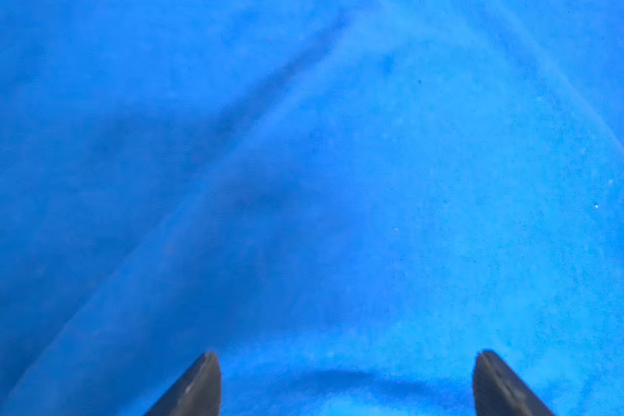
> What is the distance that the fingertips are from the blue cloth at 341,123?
About 4.2 inches.
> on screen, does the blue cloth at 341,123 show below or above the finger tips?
Above.
